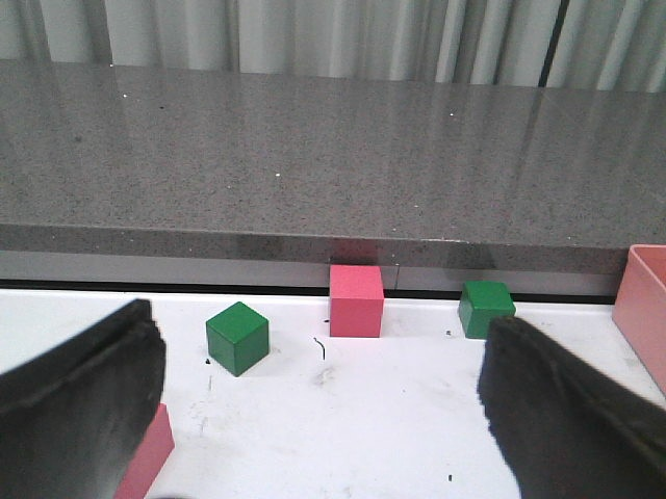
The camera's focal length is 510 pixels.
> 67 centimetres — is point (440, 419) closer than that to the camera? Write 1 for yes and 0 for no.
1
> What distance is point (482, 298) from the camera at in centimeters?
approximately 58.9 centimetres
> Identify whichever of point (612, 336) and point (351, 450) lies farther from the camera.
point (612, 336)
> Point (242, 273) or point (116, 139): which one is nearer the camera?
point (242, 273)
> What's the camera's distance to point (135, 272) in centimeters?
approximately 63.9 centimetres
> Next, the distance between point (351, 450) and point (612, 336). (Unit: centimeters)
approximately 35.1 centimetres
